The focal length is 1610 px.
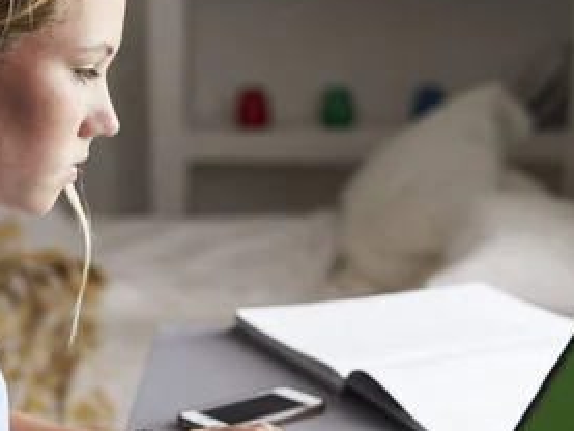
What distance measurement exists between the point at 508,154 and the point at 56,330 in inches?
51.9

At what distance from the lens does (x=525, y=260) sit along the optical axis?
231 centimetres

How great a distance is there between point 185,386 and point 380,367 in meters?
0.17

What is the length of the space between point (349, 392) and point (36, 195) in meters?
0.41

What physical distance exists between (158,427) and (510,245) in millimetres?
1118

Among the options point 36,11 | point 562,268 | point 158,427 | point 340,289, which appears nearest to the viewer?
point 36,11

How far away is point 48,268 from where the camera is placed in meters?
2.58

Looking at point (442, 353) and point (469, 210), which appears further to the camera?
point (469, 210)

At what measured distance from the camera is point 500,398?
1349mm

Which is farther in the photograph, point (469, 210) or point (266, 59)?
point (266, 59)

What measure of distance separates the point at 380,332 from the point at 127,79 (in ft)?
7.36

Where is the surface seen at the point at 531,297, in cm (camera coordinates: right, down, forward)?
(34, 11, 223)

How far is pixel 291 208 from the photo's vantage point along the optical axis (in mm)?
3787

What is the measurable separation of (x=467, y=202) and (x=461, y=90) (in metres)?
1.00

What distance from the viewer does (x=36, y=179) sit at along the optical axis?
3.58 feet

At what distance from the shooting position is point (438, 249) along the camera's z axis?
2769mm

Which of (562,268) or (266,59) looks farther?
(266,59)

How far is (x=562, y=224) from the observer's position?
246 cm

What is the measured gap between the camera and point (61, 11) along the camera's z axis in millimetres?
1075

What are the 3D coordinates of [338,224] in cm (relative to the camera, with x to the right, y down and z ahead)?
(10, 2, 309)

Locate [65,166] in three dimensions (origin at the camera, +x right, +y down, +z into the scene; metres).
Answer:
(-0.15, -0.03, 1.10)

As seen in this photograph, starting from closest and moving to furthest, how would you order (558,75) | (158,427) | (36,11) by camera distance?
(36,11) → (158,427) → (558,75)

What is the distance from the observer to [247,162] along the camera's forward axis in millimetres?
3709
